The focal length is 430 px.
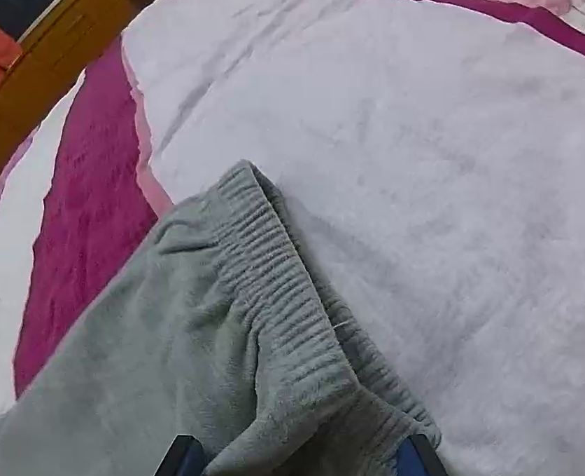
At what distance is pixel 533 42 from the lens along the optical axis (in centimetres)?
15.6

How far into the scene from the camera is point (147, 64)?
0.556 m

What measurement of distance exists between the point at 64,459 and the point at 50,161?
0.624m

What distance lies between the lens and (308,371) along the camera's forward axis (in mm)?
112

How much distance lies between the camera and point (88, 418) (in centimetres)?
16.3

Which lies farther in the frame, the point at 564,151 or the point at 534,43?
the point at 534,43

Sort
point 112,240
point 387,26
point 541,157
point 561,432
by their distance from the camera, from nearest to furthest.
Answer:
point 561,432
point 541,157
point 387,26
point 112,240

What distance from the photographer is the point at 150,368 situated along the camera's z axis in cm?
15.5

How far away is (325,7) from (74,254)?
0.875ft

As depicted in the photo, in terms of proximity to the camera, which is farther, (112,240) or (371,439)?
(112,240)

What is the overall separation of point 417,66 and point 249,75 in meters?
0.138

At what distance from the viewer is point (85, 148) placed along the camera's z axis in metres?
0.485

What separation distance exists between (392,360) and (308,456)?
37 mm

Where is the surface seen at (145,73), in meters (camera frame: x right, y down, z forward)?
(-0.185, -0.221, 0.510)

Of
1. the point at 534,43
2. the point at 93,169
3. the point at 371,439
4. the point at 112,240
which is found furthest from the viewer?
the point at 93,169

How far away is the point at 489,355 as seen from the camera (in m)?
0.103

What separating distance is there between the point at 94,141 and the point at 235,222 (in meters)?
0.394

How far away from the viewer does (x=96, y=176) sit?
0.388m

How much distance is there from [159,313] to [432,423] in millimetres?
109

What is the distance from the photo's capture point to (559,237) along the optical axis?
109mm

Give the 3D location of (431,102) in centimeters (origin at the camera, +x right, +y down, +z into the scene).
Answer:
(5.6, -5.8, 16.6)

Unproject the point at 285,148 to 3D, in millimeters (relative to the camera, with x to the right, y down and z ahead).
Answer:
(-3, -43, 203)

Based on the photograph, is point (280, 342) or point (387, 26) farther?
point (387, 26)
